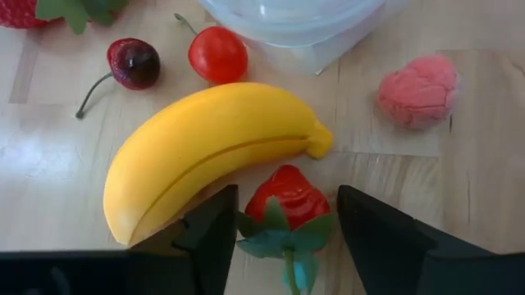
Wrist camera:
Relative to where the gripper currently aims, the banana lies 30 mm to the left and 23 mm up.
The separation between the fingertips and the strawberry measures 14 mm.
